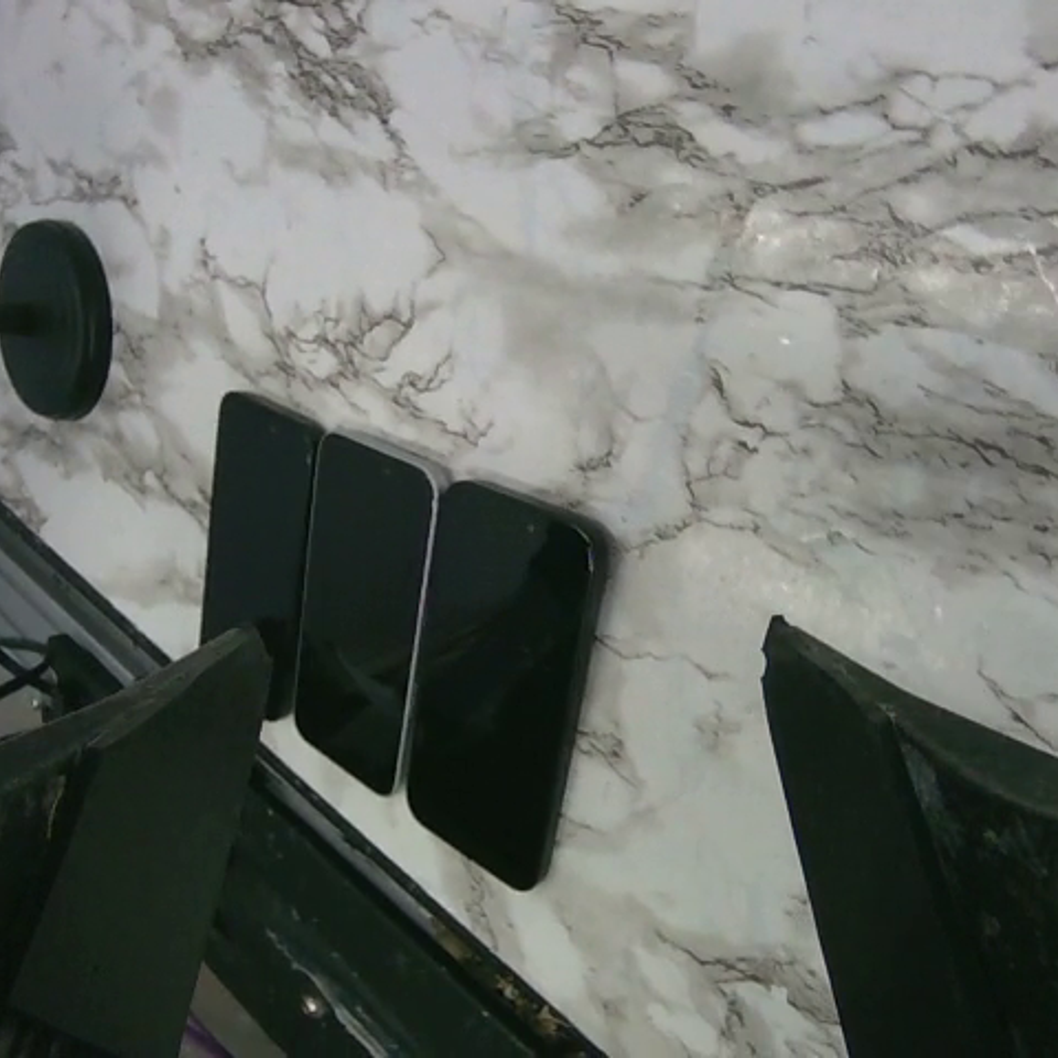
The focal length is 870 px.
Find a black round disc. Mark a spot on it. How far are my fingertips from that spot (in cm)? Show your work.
Where the fingertips would meet: pixel (512, 648), depth: about 14.9 cm
Black round disc: pixel (49, 270), depth: about 47.1 cm
Ahead = object depth - fingertip depth = 47.1 - 14.9 = 32.2 cm
Right of the fingertips: about -26.8 cm
Down from the fingertips: about -16.5 cm
Total distance = sqrt(ahead^2 + right^2 + down^2) = sqrt(32.2^2 + (-26.8)^2 + (-16.5)^2) = 45.0 cm
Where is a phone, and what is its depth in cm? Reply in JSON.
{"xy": [514, 589], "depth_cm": 30.5}
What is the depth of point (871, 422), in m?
0.234
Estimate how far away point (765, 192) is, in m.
0.244
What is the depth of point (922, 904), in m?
0.087
